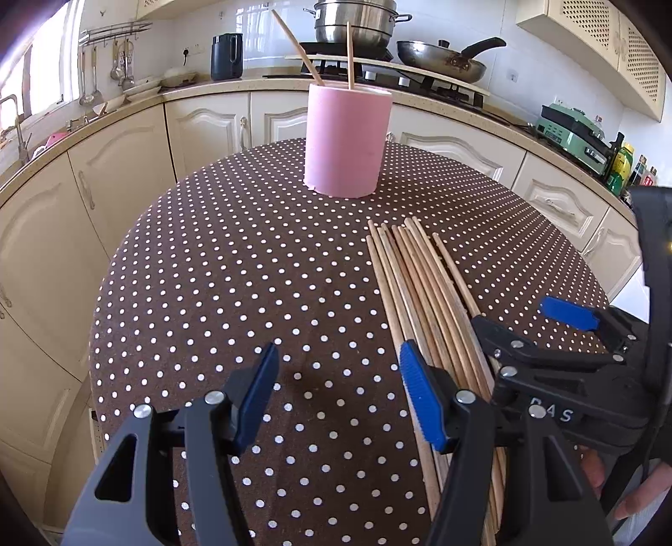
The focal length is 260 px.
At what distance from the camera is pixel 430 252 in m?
0.204

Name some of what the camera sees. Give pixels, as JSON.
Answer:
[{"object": "black kettle", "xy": [227, 57]}, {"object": "steel stockpot", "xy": [355, 21]}, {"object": "frying pan", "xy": [440, 62]}]

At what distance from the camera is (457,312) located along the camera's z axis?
16.2 cm

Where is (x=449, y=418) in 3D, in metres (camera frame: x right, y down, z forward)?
(0.036, 0.044, 0.069)

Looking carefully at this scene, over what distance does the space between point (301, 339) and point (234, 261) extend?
81 mm

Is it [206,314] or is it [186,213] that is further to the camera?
[186,213]

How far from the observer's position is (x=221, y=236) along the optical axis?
195 millimetres

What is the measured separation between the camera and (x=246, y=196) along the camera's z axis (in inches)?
9.43

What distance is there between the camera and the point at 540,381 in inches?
3.42

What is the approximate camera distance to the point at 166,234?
0.628 ft

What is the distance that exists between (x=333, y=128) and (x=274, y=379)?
0.205 meters

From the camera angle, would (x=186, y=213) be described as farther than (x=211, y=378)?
Yes

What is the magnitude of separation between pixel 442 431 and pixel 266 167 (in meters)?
0.317

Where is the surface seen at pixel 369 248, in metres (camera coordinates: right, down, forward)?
(0.024, -0.025, 0.200)

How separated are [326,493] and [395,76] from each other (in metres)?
0.888

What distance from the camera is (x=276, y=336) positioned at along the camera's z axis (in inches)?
5.58

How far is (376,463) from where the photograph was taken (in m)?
0.099

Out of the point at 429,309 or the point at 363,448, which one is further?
the point at 429,309
